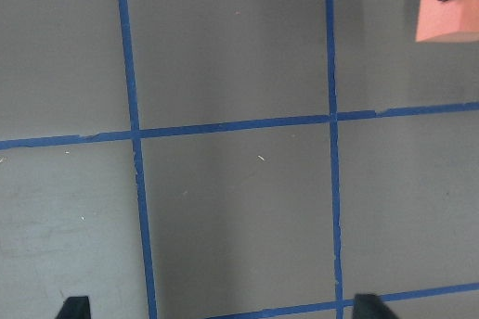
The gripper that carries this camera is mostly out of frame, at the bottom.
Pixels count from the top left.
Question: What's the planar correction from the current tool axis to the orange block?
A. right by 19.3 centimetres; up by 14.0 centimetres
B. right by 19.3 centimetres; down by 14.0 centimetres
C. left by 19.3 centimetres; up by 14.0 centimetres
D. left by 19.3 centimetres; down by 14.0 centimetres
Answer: A

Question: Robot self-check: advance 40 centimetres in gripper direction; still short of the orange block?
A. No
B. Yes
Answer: A

